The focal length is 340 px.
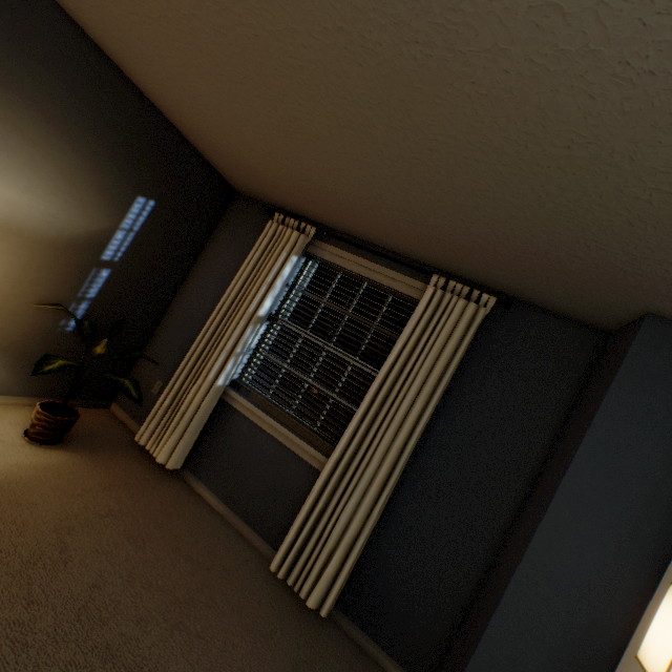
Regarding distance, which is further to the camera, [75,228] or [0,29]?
[75,228]

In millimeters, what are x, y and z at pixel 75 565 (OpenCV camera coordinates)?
(-1301, 1144, 1676)

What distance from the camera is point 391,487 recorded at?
7.02 ft

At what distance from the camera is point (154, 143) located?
2.59 metres

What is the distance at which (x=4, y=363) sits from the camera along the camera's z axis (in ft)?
7.93

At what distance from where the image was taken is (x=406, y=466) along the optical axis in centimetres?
231

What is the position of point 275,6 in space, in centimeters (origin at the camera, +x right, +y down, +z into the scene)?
(-21, -114, 117)

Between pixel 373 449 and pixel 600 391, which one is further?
pixel 373 449

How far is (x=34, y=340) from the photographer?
8.22 feet

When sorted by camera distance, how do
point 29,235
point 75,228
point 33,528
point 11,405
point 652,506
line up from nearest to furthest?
point 652,506
point 33,528
point 29,235
point 75,228
point 11,405

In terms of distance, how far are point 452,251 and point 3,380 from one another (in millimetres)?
3314

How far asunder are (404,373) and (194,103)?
2.21 m

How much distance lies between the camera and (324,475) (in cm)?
225

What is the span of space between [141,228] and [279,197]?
1.18 meters

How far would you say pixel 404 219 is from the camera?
2.12m

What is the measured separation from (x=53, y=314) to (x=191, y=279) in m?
1.14

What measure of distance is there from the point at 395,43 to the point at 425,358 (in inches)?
66.3

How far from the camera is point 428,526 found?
219 centimetres

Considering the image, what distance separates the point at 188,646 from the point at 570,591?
5.92 feet

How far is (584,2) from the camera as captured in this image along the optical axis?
0.75 metres

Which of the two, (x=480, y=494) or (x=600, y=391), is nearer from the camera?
(x=600, y=391)

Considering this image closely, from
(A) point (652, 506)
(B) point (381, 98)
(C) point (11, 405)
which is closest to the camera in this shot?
(B) point (381, 98)

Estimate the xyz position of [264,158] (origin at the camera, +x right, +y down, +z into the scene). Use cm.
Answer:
(-50, -124, 235)
